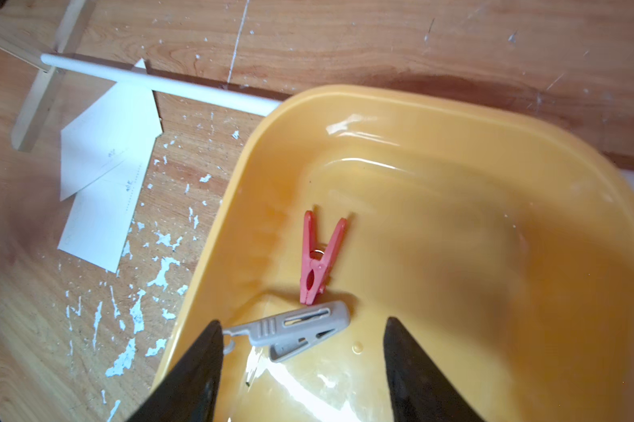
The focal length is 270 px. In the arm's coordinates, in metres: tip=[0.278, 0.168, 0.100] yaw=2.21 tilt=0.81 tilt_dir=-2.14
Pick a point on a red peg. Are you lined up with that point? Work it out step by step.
Red peg: at (318, 258)
Going straight down, the gripper lands at: (352, 303)
Offset right in the image: about -0.021 m
Offset up in the image: about 0.026 m
Image right, in the arm's axes = (cos(yaw), sin(yaw)) = (cos(2.21), sin(2.21)) = (-0.597, 0.803)
Image up, in the arm's axes = (-sin(yaw), cos(yaw)) = (-0.803, -0.597)
Move = offset right * image right + offset up * image up = -0.021 * (-0.597, 0.803) + 0.026 * (-0.803, -0.597) = (-0.008, -0.032) m
Target = tip + move = (0.278, 0.168) + (-0.008, -0.032) = (0.270, 0.136) m
Length of the move = sqrt((-0.008)^2 + (-0.032)^2) = 0.033 m
Lined up (within 0.02 m)? 0.033 >= 0.02, so no
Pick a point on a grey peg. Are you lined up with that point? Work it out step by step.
Grey peg: at (295, 329)
Going straight down, the gripper lands at: (352, 303)
Offset right in the image: about -0.027 m
Offset up in the image: about -0.011 m
Image right, in the arm's axes = (cos(yaw), sin(yaw)) = (cos(2.21), sin(2.21)) = (-0.597, 0.803)
Image up, in the arm's axes = (-sin(yaw), cos(yaw)) = (-0.803, -0.597)
Move = offset right * image right + offset up * image up = -0.027 * (-0.597, 0.803) + (-0.011) * (-0.803, -0.597) = (0.025, -0.015) m
Target = tip + move = (0.278, 0.168) + (0.025, -0.015) = (0.303, 0.153) m
Length of the move = sqrt(0.025^2 + (-0.015)^2) = 0.029 m
Lined up (within 0.02 m)? 0.029 >= 0.02, so no
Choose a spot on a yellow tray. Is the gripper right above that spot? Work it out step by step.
Yellow tray: at (345, 100)
Going straight down, the gripper lands at: (352, 303)
Offset right in the image: about 0.012 m (measured in the arm's xy plane; from this camera angle, the point appears left of the landing spot)
Offset up in the image: about 0.097 m
Image right, in the arm's axes = (cos(yaw), sin(yaw)) = (cos(2.21), sin(2.21)) = (-0.597, 0.803)
Image up, in the arm's axes = (-sin(yaw), cos(yaw)) = (-0.803, -0.597)
Move = offset right * image right + offset up * image up = 0.012 * (-0.597, 0.803) + 0.097 * (-0.803, -0.597) = (-0.085, -0.048) m
Target = tip + move = (0.278, 0.168) + (-0.085, -0.048) = (0.193, 0.120) m
Length of the move = sqrt((-0.085)^2 + (-0.048)^2) = 0.098 m
Lined up (within 0.02 m)? 0.098 >= 0.02, so no
